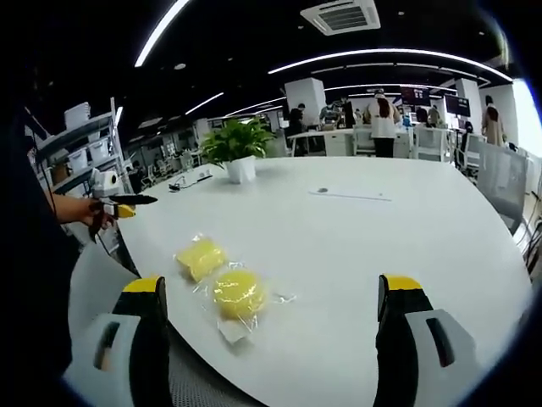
**Question:** Does the large white table near <406, 246> appear deeper in the image than the spot at <232, 197>? Reply YES or NO.
**Answer:** NO

**Question:** is the potted plant closer than 10 inches to the camera
Reply YES or NO.
**Answer:** NO

**Question:** Range to the spot at <143, 162>?
**Answer:** about 185.5 inches

